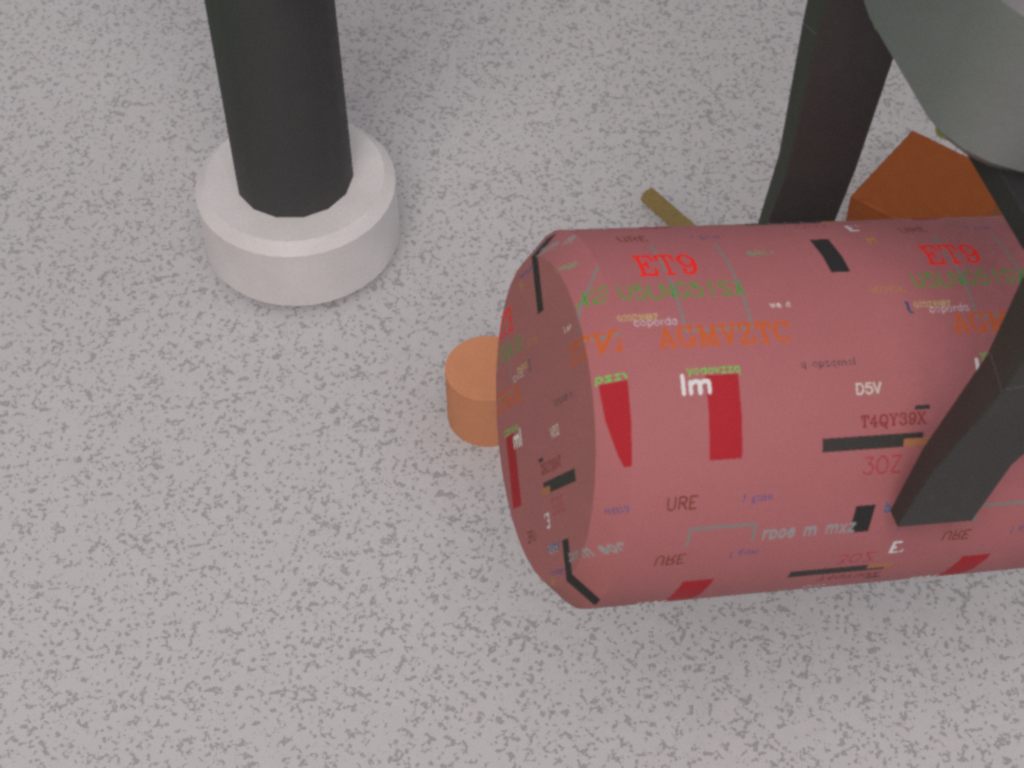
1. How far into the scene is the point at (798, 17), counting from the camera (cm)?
The point at (798, 17) has a depth from the camera of 78.3 cm.
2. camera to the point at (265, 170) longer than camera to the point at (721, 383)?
yes
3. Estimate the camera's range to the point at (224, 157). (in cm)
The distance from the camera to the point at (224, 157) comes out to 68.2 cm.
